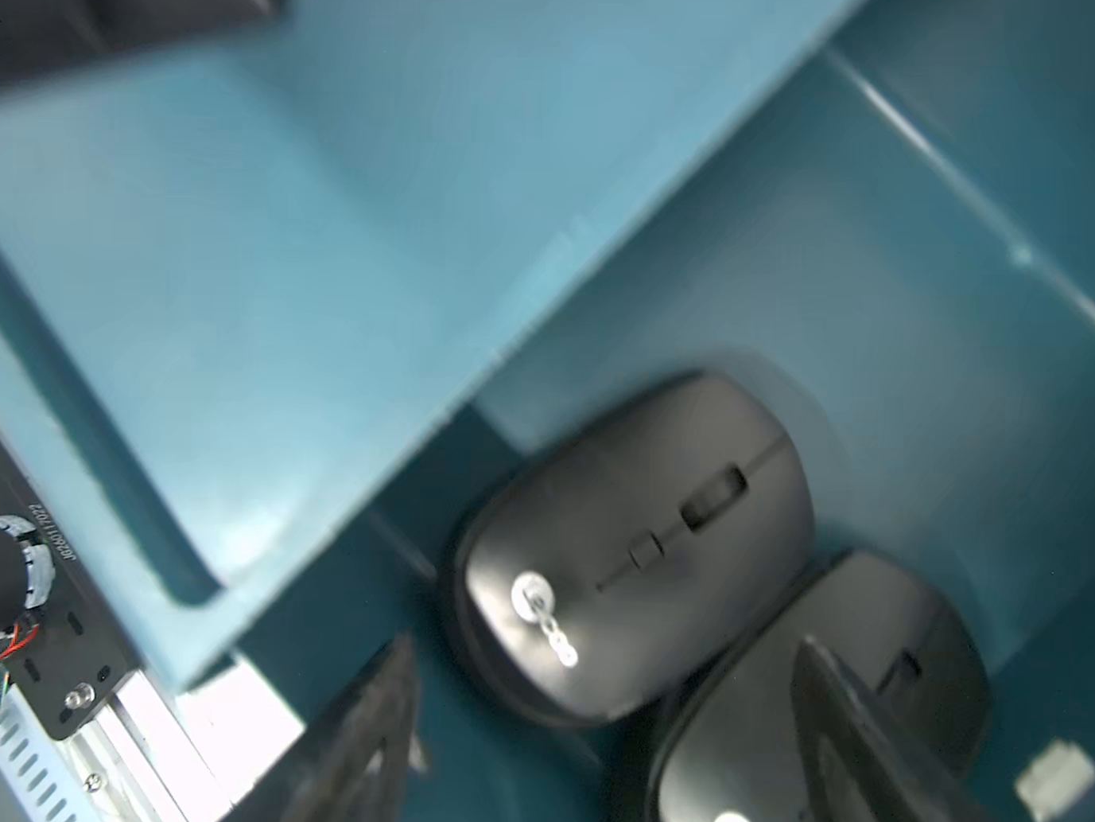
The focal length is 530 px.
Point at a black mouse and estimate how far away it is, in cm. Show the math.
Location: (619, 562)
Edges: (470, 672), (789, 438)
Span in the image = √((789 - 470)² + (672 - 438)²) = 396 px
Real span ≈ 10.3 cm
Depth = focal length · real span / span in the image = 530 · 10.3 / 396 = 13.8 cm
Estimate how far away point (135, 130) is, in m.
0.097
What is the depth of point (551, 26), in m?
0.090
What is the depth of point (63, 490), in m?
0.090
